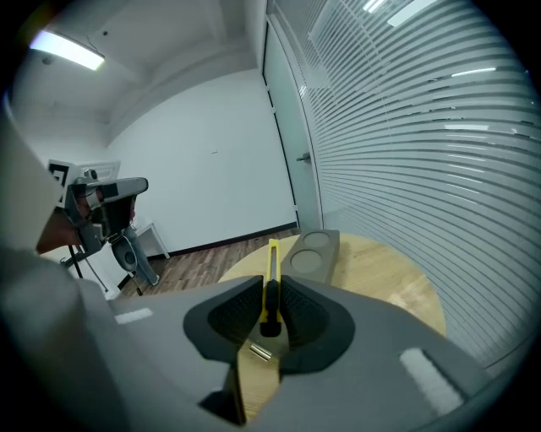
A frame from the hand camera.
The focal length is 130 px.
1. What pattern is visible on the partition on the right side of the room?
The partition is covered with horizontal stripes.
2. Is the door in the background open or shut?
Shut
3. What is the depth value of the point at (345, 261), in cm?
33
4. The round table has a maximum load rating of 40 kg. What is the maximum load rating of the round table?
40 kg
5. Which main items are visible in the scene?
Gripper, thin yellow object, grey holder, round table, door, striped partition, black equipment
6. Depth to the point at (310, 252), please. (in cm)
32
